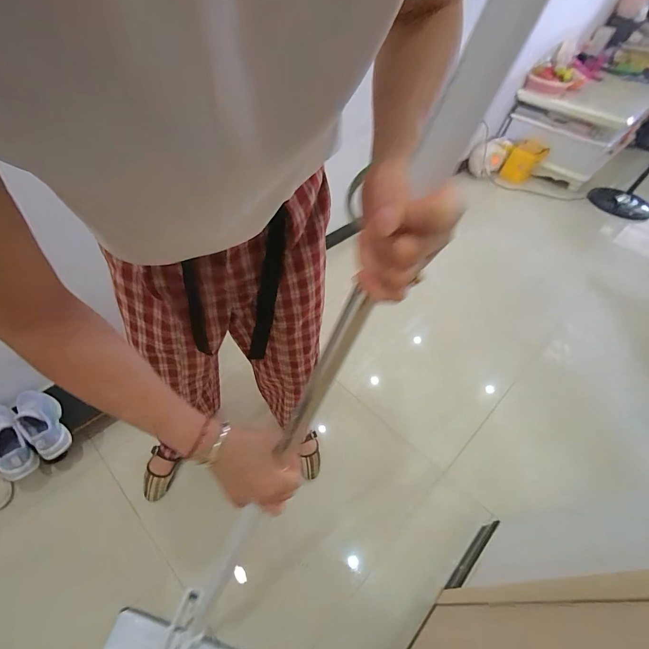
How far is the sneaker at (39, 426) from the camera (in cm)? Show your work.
Edge pixels: (28, 390), (57, 461)
True span across the line of sight ~ 22.4 cm
Span in pixels = sqrt((57 - 28)**2 + (461 - 390)**2) = 77 px
Focal length ~ 340 px
Distance = focal length * true span / span in pixels = 340 * 22.4 / 77 = 98.9 cm
